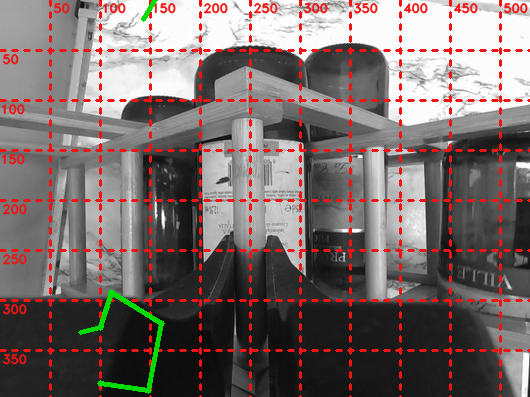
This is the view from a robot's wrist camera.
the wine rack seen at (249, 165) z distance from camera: 5.2 in
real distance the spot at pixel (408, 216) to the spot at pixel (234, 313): 11.5 in
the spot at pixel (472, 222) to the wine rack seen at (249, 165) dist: 5.7 in
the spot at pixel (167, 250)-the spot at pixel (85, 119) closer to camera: the spot at pixel (85, 119)
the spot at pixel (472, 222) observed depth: 7.5 in
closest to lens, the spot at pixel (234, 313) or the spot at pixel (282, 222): the spot at pixel (234, 313)
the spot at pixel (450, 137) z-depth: 6.8 in
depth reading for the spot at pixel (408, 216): 14.2 in
